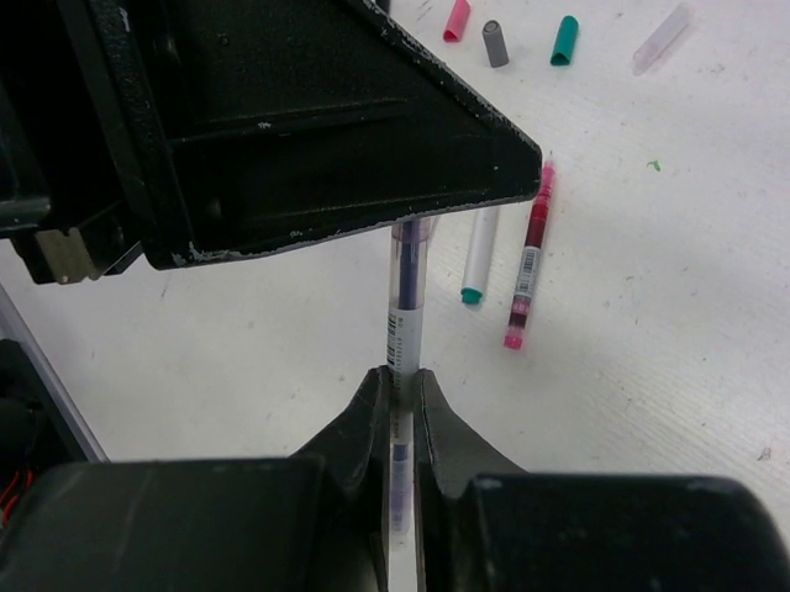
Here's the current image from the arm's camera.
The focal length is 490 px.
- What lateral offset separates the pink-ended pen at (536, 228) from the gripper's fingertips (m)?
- Right by 0.077m.
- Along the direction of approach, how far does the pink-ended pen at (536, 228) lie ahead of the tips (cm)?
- About 13.1cm.
